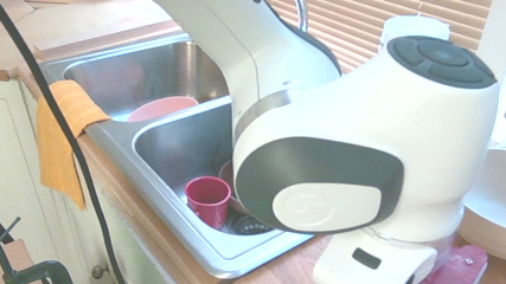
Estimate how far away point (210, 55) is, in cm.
37.4
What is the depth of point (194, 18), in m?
0.343
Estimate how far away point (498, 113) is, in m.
0.290
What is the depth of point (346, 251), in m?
0.364
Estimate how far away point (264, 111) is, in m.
0.318
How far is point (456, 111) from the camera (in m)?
0.276
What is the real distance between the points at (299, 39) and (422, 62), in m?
0.122
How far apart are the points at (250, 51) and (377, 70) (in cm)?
11.3
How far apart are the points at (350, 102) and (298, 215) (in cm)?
8.0
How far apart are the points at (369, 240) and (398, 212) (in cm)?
4.2
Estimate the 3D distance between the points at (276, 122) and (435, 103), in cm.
9.5
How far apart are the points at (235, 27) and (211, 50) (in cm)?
2.7
